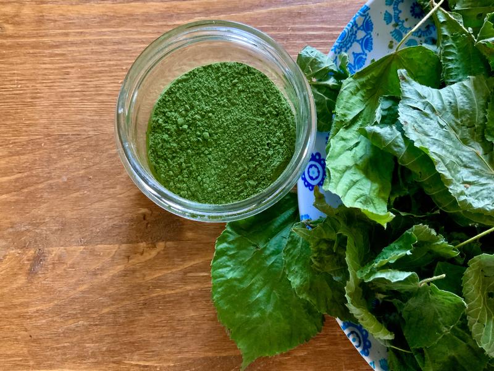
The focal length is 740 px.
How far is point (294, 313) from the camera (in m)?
0.336
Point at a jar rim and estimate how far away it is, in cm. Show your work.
Pixel: (185, 203)
Opposite edges: (187, 23), (233, 218)
Apparent span = √((233 − 187)² + (218 − 23)²) = 200 px
Real span ≈ 8.6 cm
Distance = focal length × real span ÷ apparent span = 740 × 8.6 ÷ 200 = 31.8 cm
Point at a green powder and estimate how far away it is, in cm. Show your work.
Pixel: (220, 134)
Opposite edges: (150, 165), (288, 103)
Apparent span = √((288 − 150)² + (165 − 103)²) = 151 px
Real span ≈ 6.9 cm
Distance = focal length × real span ÷ apparent span = 740 × 6.9 ÷ 151 = 33.8 cm
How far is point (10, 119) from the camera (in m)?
0.364
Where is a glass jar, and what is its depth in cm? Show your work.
Pixel: (185, 59)
Opposite edges: (118, 150), (296, 65)
Apparent span = √((296 − 118)² + (150 − 65)²) = 197 px
Real span ≈ 8.9 cm
Distance = focal length × real span ÷ apparent span = 740 × 8.9 ÷ 197 = 33.4 cm
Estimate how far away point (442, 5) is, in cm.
32.8
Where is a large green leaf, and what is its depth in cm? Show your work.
Pixel: (358, 112)
Opposite edges: (346, 205), (400, 49)
Apparent span = √((400 − 346)² + (205 − 49)²) = 165 px
Real span ≈ 6.8 cm
Distance = focal length × real span ÷ apparent span = 740 × 6.8 ÷ 165 = 30.5 cm
